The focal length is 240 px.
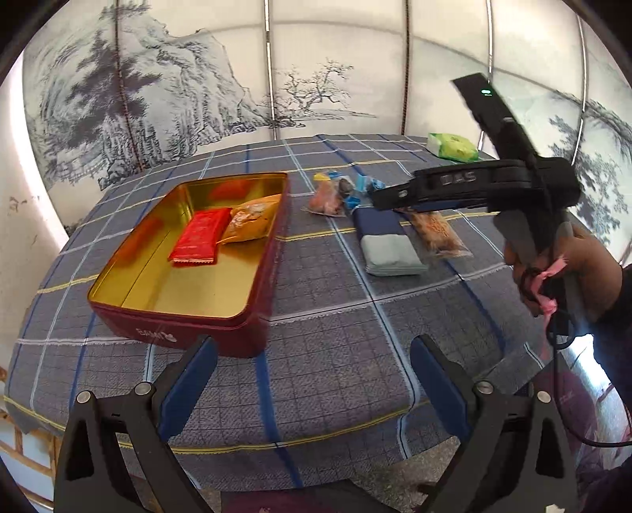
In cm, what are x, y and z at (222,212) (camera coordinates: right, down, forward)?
(-12.3, -7.6, 30.5)

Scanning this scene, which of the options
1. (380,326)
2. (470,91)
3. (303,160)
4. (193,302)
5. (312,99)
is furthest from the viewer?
(312,99)

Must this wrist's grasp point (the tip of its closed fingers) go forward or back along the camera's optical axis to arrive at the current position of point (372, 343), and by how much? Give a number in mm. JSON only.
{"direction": "forward", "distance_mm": 50}

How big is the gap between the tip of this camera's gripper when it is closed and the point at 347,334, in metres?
0.07

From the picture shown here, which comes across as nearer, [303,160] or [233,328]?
[233,328]

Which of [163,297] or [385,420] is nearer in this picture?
[385,420]

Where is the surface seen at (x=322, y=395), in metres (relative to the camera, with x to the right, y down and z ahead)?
(0.006, 0.088, 0.151)

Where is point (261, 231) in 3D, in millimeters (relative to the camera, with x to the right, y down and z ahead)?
(-59, -41, 265)

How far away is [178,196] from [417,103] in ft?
2.99

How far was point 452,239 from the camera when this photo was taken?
24.7 centimetres

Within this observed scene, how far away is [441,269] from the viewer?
0.24 m

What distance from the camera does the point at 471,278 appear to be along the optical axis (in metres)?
0.23

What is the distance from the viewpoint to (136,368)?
15.7 centimetres

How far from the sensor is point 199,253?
9.93 inches

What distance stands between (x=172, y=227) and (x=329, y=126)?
2.248ft

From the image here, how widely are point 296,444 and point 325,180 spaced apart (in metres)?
0.33

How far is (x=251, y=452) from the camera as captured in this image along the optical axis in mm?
122

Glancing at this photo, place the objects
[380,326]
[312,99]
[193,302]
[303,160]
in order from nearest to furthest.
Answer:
[380,326] → [193,302] → [303,160] → [312,99]

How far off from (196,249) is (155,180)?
405 millimetres

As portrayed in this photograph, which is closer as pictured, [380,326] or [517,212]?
[517,212]

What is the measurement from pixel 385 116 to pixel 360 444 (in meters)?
0.96

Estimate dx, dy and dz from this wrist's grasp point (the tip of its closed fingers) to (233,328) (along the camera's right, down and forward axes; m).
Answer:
(-0.051, 0.003, 0.014)

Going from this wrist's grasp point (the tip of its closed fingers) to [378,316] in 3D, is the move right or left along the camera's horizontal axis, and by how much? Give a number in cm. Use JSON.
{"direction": "right", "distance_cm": 5.5}

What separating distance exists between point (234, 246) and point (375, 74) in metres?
0.81

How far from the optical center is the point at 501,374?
14.4 cm

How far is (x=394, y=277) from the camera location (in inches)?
9.10

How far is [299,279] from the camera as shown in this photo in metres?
0.23
